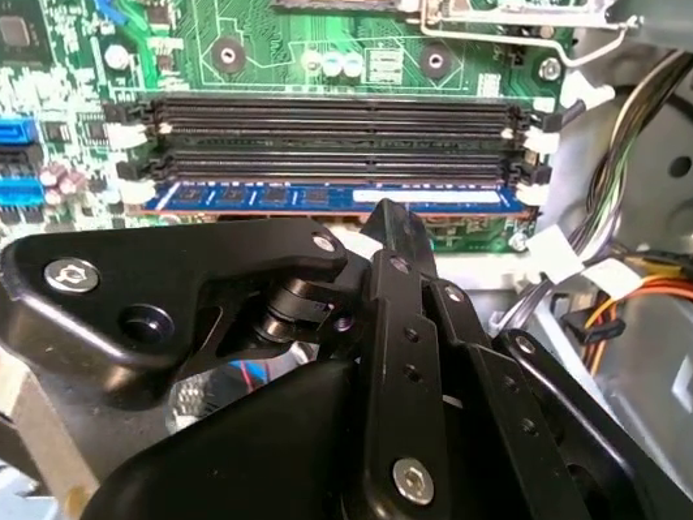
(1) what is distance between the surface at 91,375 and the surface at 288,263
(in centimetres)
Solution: Roughly 4.3 centimetres.
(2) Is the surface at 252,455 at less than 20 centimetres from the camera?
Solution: Yep.
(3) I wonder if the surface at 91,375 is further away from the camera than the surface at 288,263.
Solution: Nope.
